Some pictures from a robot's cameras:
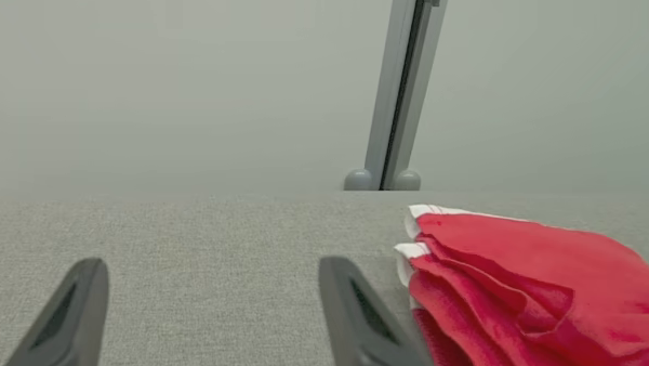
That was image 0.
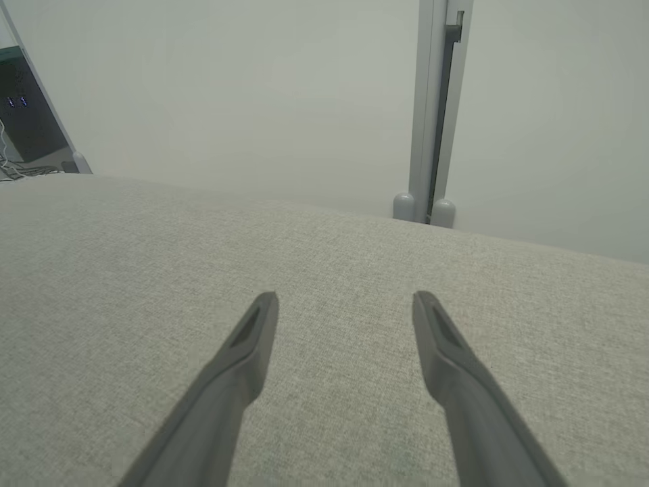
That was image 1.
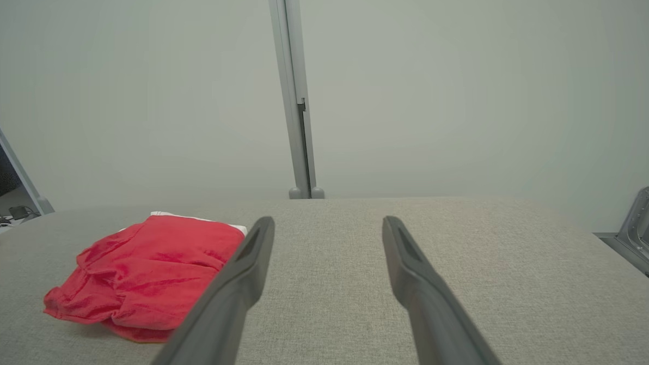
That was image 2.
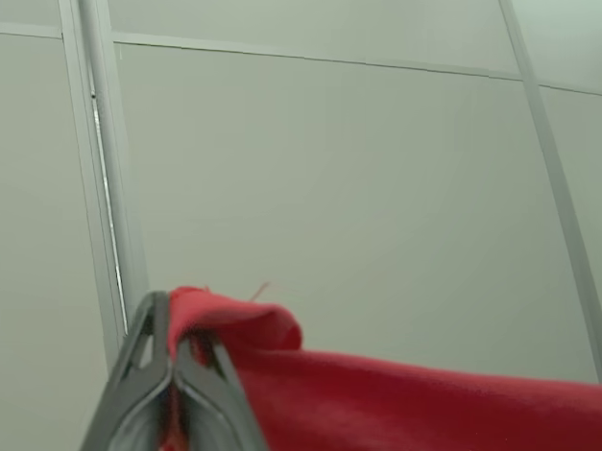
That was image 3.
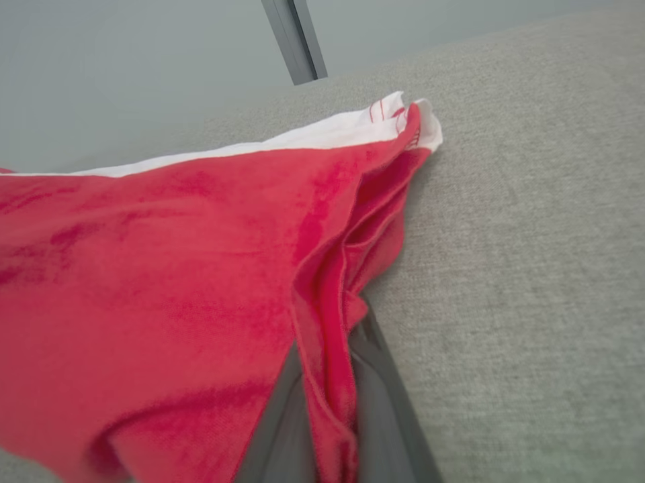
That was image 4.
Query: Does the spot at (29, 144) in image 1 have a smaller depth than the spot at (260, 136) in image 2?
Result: Nope.
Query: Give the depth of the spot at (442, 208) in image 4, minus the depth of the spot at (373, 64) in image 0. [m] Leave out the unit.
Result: -0.622
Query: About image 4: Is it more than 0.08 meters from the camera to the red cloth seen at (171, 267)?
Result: Yep.
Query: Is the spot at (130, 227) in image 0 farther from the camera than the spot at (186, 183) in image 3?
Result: Nope.
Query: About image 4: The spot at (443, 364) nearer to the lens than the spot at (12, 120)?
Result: Yep.
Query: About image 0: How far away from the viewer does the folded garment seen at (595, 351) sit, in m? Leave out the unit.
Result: 0.221
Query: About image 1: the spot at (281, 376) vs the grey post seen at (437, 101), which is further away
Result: grey post seen at (437, 101)
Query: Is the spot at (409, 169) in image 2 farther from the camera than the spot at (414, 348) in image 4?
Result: Yep.
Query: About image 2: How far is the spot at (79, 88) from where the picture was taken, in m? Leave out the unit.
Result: 0.757
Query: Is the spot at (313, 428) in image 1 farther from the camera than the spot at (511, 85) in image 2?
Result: Nope.
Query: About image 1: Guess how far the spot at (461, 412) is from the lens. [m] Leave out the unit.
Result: 0.067
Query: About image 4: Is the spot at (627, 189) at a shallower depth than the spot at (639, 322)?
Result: Nope.
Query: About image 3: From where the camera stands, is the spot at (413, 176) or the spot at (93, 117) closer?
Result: spot at (93, 117)
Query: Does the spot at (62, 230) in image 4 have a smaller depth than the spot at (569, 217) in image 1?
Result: Yep.
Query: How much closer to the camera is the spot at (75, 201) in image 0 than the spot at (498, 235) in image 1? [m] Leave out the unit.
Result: 0.136
